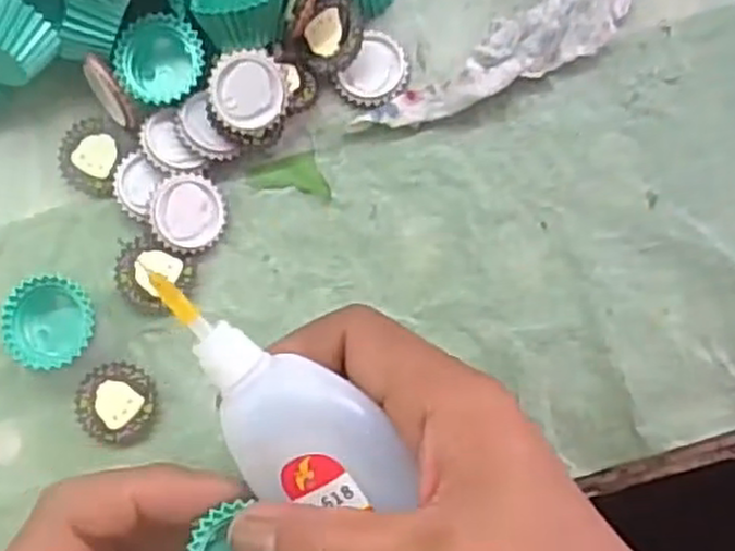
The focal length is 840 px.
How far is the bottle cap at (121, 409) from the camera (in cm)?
29.8
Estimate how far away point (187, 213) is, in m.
0.299
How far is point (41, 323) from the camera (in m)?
0.290
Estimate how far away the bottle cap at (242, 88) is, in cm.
29.2
